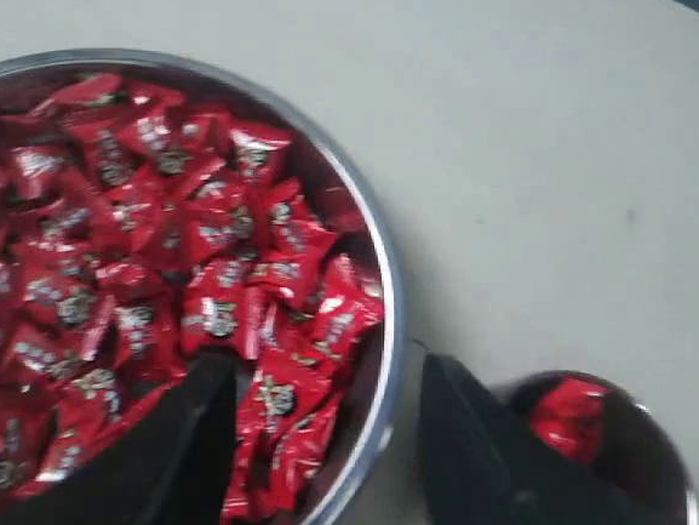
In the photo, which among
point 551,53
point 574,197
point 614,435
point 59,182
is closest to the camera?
point 614,435

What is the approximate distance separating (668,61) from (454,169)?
0.17 metres

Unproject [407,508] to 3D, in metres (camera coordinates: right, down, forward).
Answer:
(0.023, 0.097, 0.244)

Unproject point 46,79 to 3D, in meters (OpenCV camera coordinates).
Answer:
(-0.135, -0.081, 0.261)

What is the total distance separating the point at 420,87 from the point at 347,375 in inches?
6.81

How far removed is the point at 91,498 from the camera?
0.227 ft

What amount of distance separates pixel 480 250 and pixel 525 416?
0.384ft

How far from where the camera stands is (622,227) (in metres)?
0.31

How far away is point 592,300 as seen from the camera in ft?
0.96

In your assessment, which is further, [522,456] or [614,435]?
[614,435]

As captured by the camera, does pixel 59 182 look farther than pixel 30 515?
Yes

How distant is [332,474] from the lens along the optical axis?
0.21 meters

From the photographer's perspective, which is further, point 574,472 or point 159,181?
point 159,181

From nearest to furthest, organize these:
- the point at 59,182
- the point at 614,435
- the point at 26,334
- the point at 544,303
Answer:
the point at 614,435 → the point at 26,334 → the point at 59,182 → the point at 544,303

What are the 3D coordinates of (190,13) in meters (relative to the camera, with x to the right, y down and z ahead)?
(-0.089, -0.140, 0.330)

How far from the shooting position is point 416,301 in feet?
0.92

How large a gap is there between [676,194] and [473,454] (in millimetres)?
292

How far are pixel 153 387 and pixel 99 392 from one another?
0.02 m

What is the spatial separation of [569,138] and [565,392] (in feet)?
0.60

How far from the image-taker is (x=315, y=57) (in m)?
0.33

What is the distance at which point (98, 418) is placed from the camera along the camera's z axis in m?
0.22

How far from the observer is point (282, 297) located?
0.804 feet

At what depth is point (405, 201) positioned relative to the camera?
30.0cm
